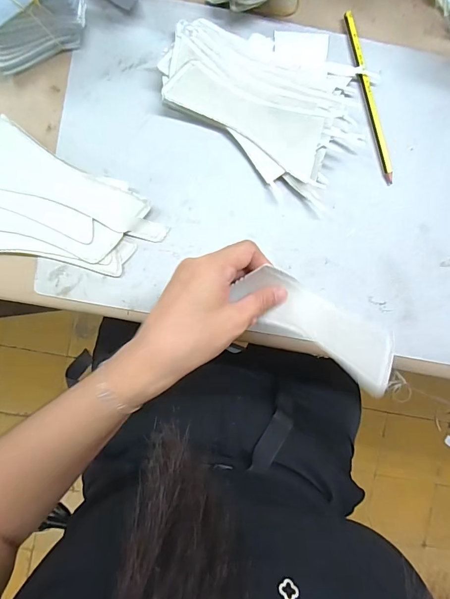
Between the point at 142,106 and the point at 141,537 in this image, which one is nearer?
the point at 141,537

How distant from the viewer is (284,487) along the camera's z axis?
13.03 inches

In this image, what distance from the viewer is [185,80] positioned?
1.111ft

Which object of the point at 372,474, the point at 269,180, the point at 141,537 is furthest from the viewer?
the point at 372,474

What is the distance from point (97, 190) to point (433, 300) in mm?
347

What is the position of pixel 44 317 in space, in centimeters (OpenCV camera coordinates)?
(-55.1, 5.5, 114.2)

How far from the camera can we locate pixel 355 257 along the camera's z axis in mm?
376

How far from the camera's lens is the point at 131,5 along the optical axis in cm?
34.2

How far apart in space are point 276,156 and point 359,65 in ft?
0.40

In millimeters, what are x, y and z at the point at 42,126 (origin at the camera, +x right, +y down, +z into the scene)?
(-175, -166, 359)

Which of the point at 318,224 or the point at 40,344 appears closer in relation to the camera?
the point at 318,224

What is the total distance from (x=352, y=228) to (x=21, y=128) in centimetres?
32.8

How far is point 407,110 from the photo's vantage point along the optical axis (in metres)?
0.37

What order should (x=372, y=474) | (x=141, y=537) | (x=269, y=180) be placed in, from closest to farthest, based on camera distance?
1. (x=141, y=537)
2. (x=269, y=180)
3. (x=372, y=474)

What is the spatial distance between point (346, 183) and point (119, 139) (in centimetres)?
22.8

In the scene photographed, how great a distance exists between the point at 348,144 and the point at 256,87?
0.10 meters

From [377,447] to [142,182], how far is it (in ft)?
3.61

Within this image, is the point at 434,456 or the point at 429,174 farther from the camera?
the point at 434,456

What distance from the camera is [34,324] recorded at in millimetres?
1137

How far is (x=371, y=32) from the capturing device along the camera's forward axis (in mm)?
369

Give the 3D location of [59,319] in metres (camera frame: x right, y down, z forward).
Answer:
(-0.511, 0.062, 1.152)

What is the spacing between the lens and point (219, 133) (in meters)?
0.36

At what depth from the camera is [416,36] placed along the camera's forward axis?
14.49 inches
